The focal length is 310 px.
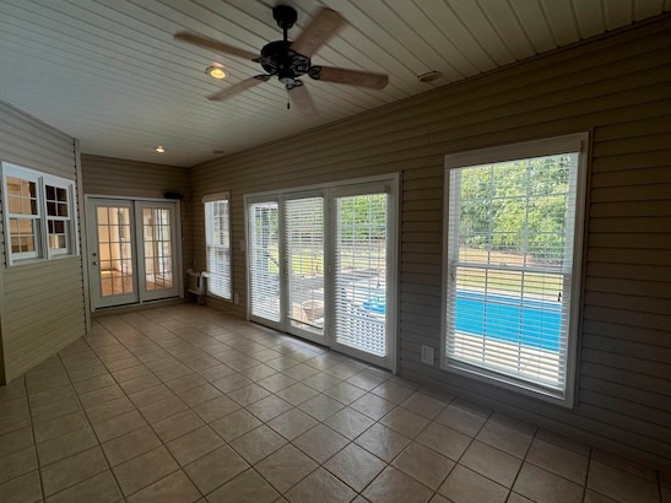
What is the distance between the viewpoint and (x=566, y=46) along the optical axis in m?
2.20

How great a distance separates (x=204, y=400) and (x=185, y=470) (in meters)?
0.84

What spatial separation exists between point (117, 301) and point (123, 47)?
4.91 meters

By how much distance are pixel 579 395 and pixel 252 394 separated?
8.51 feet

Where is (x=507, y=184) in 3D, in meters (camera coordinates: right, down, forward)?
(1.34, -0.52, 2.49)

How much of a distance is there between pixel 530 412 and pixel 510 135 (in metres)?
2.17

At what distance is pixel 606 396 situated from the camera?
2.17 metres

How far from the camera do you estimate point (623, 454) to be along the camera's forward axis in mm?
2114

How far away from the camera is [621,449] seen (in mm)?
2122

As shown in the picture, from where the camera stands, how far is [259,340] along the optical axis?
430 centimetres

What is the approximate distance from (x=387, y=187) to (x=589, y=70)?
1.70 m

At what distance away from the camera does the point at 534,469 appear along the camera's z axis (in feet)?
6.61

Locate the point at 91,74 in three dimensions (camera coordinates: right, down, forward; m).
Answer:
(-1.98, -1.43, 2.52)

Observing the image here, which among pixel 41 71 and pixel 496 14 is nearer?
pixel 496 14

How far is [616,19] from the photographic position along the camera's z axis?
75.5 inches

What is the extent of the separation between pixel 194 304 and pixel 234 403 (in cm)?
411

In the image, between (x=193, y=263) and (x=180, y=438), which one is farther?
(x=193, y=263)

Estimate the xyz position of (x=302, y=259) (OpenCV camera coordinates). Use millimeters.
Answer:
(-449, 111, 4200)

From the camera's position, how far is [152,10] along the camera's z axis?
179 cm

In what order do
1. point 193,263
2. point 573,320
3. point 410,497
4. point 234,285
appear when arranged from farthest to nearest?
point 193,263, point 234,285, point 573,320, point 410,497

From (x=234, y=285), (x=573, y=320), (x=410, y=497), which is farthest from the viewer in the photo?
(x=234, y=285)

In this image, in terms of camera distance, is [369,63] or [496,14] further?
[369,63]

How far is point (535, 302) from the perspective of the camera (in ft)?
7.90
